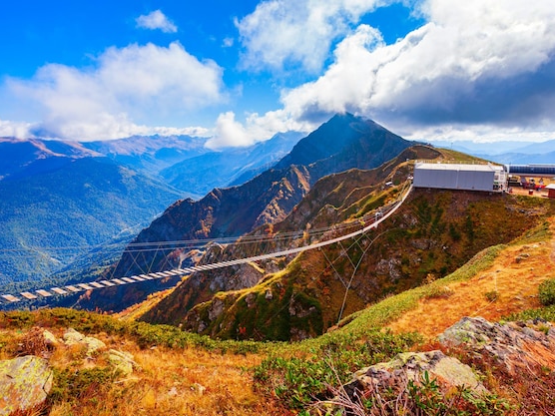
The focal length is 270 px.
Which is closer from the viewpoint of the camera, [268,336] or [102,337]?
[102,337]

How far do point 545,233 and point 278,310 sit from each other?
127 ft

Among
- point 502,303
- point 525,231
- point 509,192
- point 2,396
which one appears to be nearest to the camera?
point 2,396

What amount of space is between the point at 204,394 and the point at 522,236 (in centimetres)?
4737

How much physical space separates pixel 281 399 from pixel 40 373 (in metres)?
9.01

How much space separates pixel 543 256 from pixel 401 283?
18.2 meters

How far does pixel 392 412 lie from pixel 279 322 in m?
38.8

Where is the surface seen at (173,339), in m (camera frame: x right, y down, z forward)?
(-6.94, 8.84, 18.24)

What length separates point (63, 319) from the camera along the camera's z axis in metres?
17.8

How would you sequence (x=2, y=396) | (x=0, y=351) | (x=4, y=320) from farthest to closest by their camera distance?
(x=4, y=320)
(x=0, y=351)
(x=2, y=396)

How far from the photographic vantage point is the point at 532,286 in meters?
21.9

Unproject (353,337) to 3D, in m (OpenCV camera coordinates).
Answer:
(5.23, 8.88, 18.17)

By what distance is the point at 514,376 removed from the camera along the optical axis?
360 inches

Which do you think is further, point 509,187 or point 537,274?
point 509,187

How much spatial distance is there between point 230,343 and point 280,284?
1091 inches

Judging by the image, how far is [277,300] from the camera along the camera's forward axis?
149 ft

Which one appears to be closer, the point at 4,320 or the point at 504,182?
the point at 4,320

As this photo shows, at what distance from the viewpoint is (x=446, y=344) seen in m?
12.4

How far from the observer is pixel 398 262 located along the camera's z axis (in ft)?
144

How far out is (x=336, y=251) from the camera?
164 ft

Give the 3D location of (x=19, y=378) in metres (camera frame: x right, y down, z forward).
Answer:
(-9.01, 5.99, 9.73)

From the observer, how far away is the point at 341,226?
5543 centimetres

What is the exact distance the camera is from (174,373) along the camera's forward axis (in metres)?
13.2
